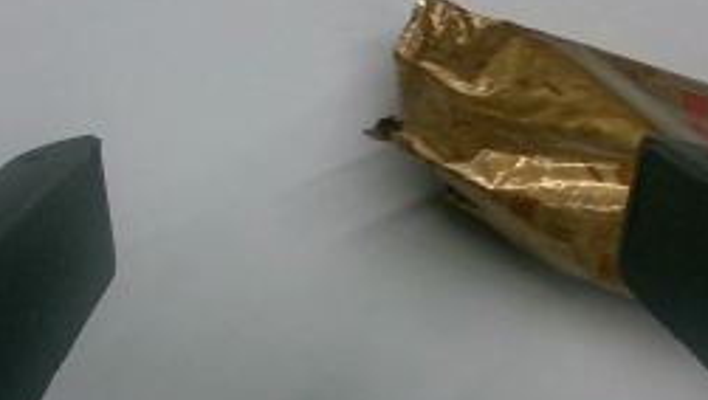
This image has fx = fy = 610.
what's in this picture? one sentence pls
A shiny gold foil packet lies on a plain pale surface, with two dark gripper fingers showing at the left and right edges.

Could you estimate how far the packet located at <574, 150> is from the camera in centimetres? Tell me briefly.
16.3 centimeters or so.

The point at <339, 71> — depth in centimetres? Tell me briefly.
Estimated at 20.8 centimeters.

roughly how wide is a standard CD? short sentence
A standard CD is 12 cm across.

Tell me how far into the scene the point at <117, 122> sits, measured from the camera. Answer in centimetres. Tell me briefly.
18.0 centimeters, roughly.

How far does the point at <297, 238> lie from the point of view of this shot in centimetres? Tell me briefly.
Close to 16.6 centimeters.

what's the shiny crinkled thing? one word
Packet

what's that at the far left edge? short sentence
It's one of the gripper's dark fingers.

